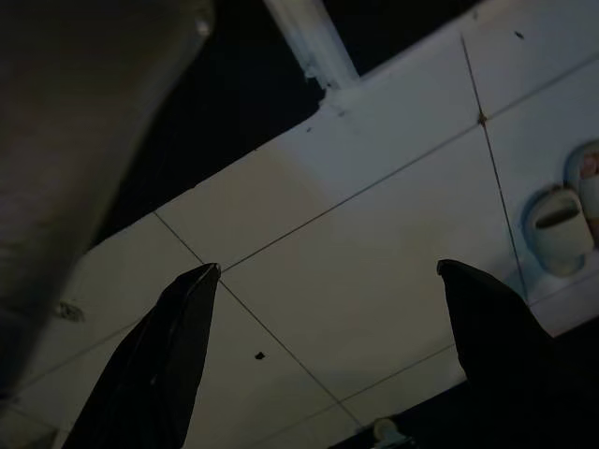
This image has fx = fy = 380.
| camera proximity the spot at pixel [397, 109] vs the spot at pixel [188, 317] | the spot at pixel [188, 317] |
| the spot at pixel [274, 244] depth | 24.8 inches |
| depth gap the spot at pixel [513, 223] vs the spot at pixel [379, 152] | 3.5 inches |
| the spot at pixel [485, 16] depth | 19.2 inches |
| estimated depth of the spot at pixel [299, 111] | 20.0 inches |
